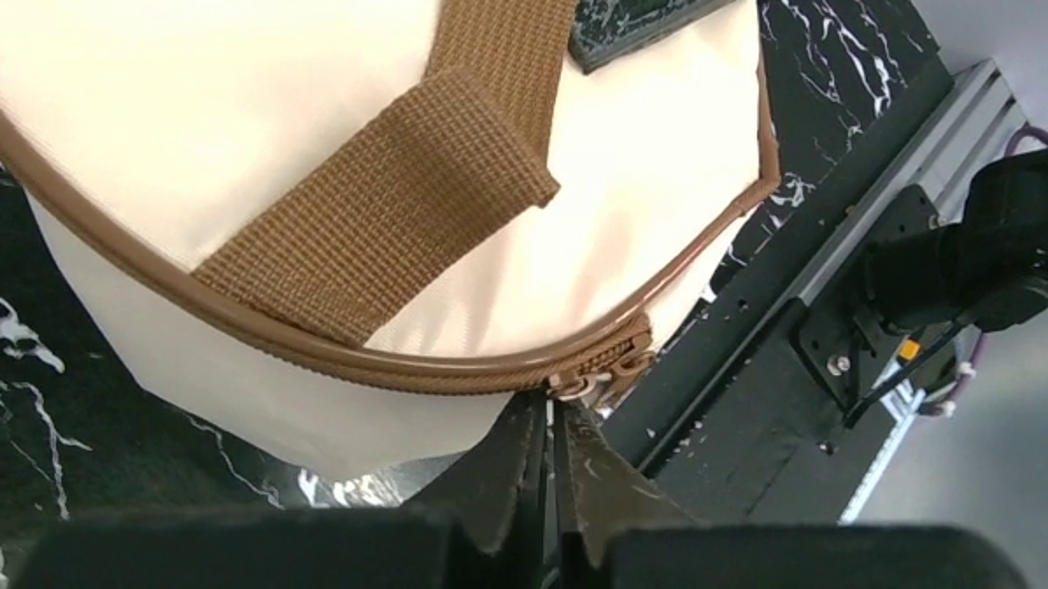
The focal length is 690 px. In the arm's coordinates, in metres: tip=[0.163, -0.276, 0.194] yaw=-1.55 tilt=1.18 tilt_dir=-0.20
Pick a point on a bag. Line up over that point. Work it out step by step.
Bag: pixel (290, 106)
Spot straight below the gripper: (554, 407)
Gap right in the image ~ -0.062 m
Gap up in the image ~ 0.044 m
Image right, in the arm's axes = (cos(yaw), sin(yaw)) = (cos(-1.55), sin(-1.55)) = (0.021, -1.000)
Image up, in the arm's axes = (-sin(yaw), cos(yaw)) = (1.000, 0.021)
Move = gap right * image right + gap up * image up = -0.062 * (0.021, -1.000) + 0.044 * (1.000, 0.021) = (0.043, 0.063) m
Target = tip + move = (0.163, -0.276) + (0.043, 0.063) = (0.206, -0.213) m
Length of the move = sqrt(0.043**2 + 0.063**2) = 0.076 m
Lined up to begin with (within 0.02 m)? 0.076 >= 0.02, so no
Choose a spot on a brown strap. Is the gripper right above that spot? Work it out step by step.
Brown strap: pixel (446, 167)
Spot straight below the gripper: (554, 407)
Gap right in the image ~ -0.039 m
Gap up in the image ~ 0.033 m
Image right, in the arm's axes = (cos(yaw), sin(yaw)) = (cos(-1.55), sin(-1.55)) = (0.021, -1.000)
Image up, in the arm's axes = (-sin(yaw), cos(yaw)) = (1.000, 0.021)
Move = gap right * image right + gap up * image up = -0.039 * (0.021, -1.000) + 0.033 * (1.000, 0.021) = (0.032, 0.040) m
Target = tip + move = (0.163, -0.276) + (0.032, 0.040) = (0.195, -0.236) m
Length of the move = sqrt(0.032**2 + 0.040**2) = 0.051 m
Lined up (within 0.02 m)? 0.051 >= 0.02, so no
